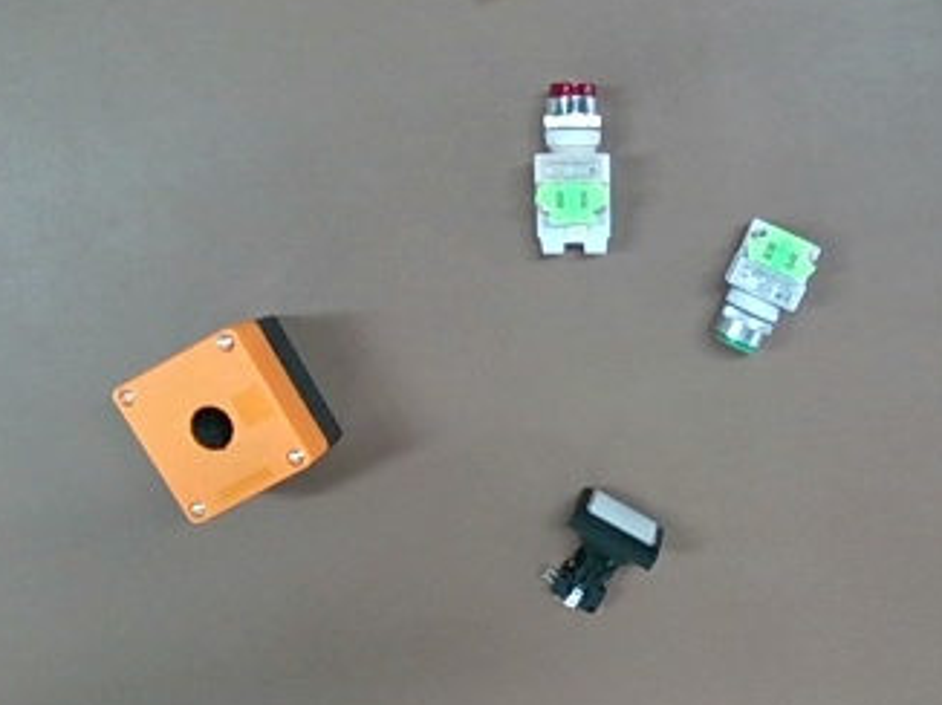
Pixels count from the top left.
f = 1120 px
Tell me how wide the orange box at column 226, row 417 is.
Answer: 3.4 inches
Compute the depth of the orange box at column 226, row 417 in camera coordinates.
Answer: 21.6 inches
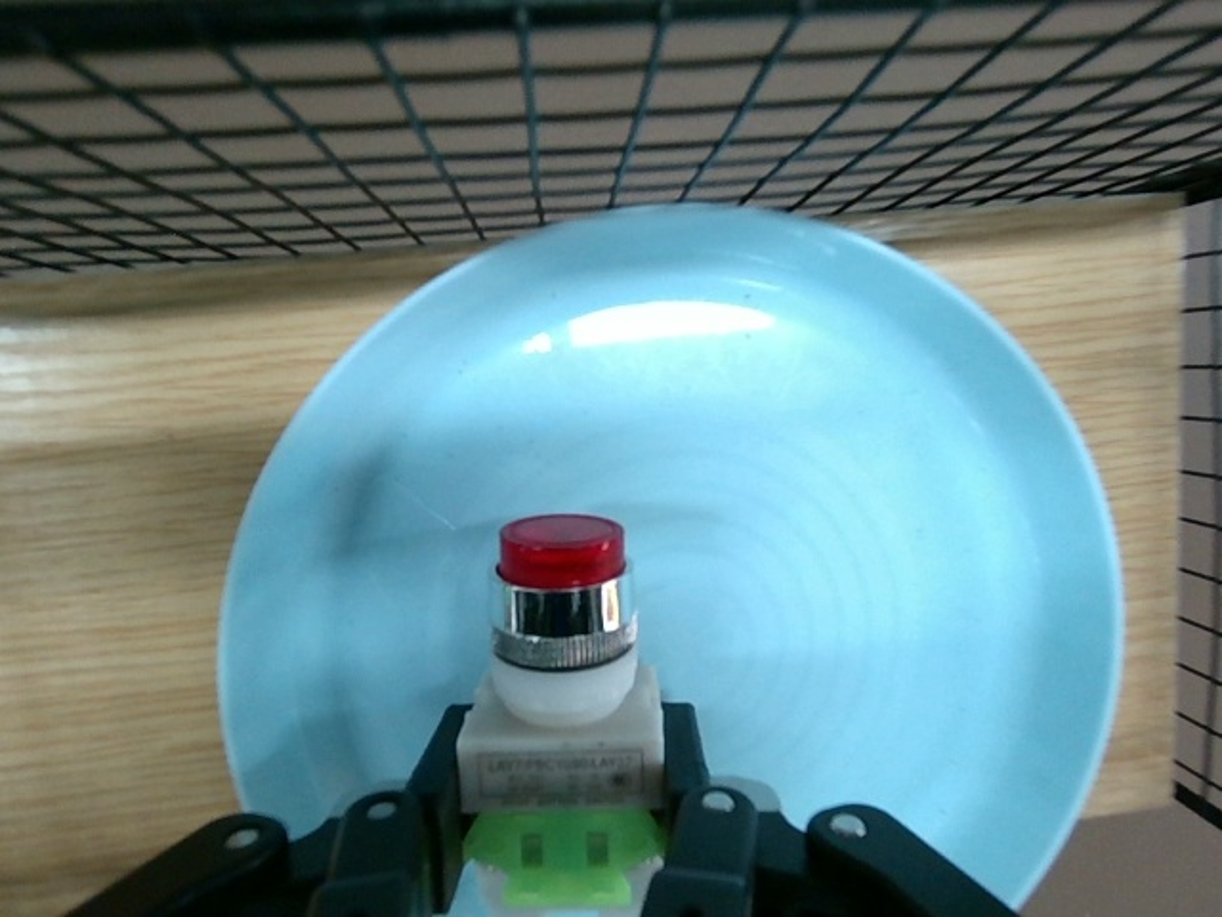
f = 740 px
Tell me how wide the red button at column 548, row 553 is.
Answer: 0.9 inches
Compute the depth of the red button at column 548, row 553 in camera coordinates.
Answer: 5.4 inches
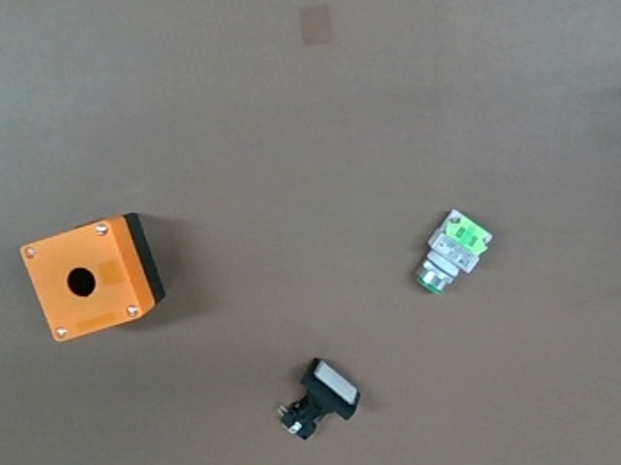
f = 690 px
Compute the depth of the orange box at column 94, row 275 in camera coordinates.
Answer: 19.8 inches
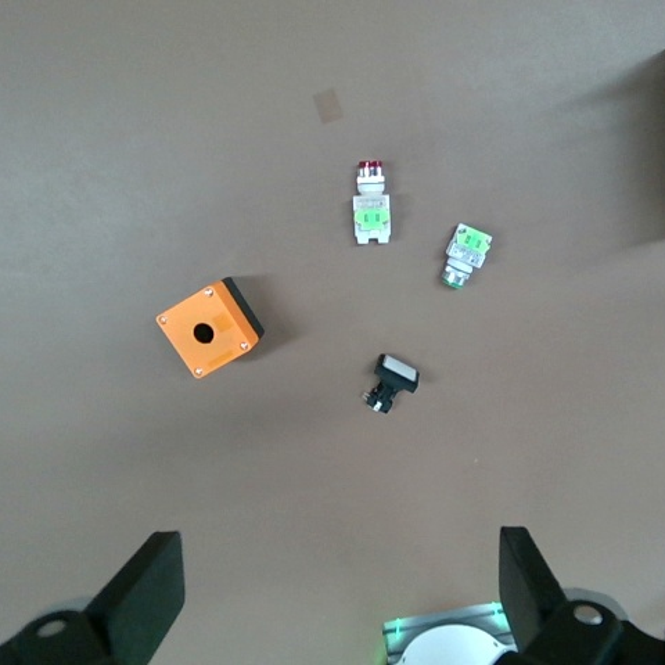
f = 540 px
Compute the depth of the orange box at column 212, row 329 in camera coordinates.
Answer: 21.5 inches
